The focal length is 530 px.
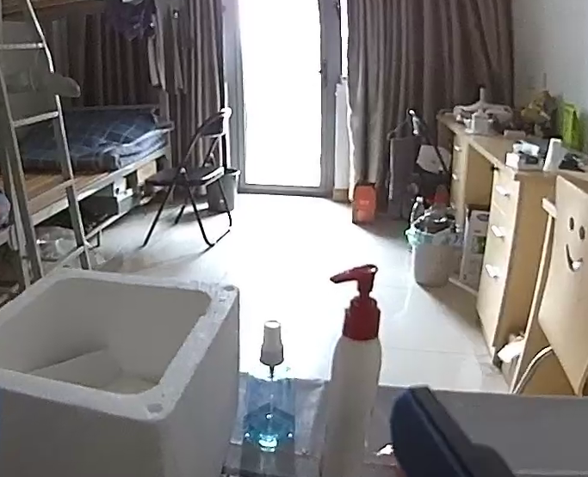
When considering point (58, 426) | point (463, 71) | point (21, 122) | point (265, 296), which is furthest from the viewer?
point (463, 71)

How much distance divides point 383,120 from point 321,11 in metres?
0.921

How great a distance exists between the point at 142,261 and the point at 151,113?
1365mm

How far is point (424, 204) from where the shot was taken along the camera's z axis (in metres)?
3.014

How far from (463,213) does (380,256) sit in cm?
56.3

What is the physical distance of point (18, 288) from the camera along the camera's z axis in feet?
6.816

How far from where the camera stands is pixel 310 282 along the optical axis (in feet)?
8.582

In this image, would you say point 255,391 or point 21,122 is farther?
point 21,122

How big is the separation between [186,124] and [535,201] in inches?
107.64

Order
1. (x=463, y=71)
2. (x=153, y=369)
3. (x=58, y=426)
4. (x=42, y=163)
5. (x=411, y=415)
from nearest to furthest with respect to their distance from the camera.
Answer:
(x=411, y=415)
(x=58, y=426)
(x=153, y=369)
(x=42, y=163)
(x=463, y=71)

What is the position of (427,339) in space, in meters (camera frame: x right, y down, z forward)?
(0.568, 0.413, 2.143)

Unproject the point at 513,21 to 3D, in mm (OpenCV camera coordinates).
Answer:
(1595, -1481, 3257)

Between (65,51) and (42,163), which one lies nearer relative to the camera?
(42,163)

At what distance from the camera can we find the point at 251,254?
2933 millimetres

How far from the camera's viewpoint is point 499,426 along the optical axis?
19.44 inches

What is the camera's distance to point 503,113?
2753 millimetres

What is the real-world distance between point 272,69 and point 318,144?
66.4 cm

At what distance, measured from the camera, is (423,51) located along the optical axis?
3.489 m

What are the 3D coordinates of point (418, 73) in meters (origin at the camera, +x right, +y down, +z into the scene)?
(0.911, -1.147, 3.540)

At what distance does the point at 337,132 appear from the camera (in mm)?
3880

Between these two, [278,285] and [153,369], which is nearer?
[153,369]

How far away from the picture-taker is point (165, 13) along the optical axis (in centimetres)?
335.5

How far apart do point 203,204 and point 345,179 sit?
3.613ft
